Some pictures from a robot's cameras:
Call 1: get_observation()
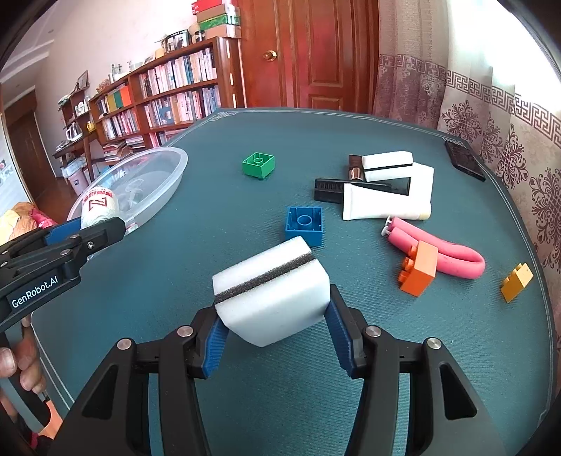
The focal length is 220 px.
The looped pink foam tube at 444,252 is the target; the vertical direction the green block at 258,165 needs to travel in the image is down.
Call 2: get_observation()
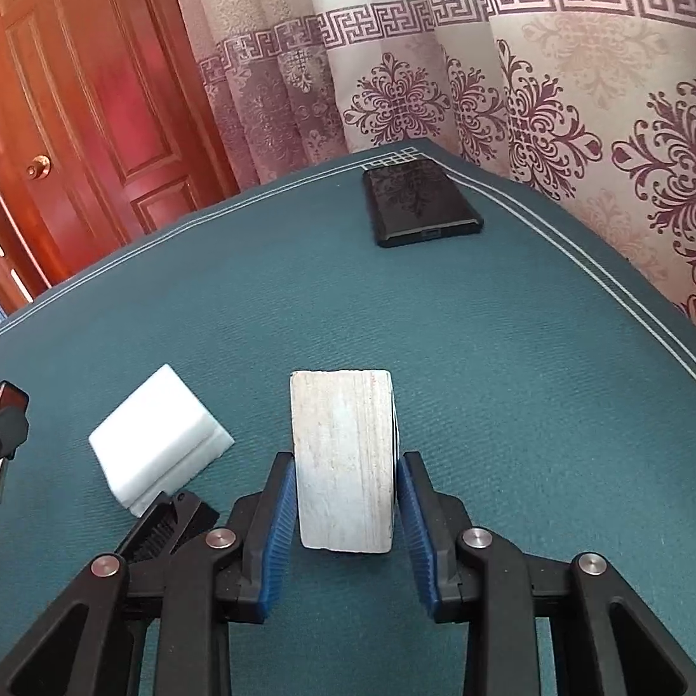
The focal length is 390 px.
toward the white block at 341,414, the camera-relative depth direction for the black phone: closer
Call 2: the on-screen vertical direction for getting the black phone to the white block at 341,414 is down
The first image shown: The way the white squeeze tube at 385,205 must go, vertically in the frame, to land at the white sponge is down.
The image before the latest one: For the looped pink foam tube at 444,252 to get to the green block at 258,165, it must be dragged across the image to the left.
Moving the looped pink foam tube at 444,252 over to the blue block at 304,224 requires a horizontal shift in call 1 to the left.
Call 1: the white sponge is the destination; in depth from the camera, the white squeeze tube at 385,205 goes closer
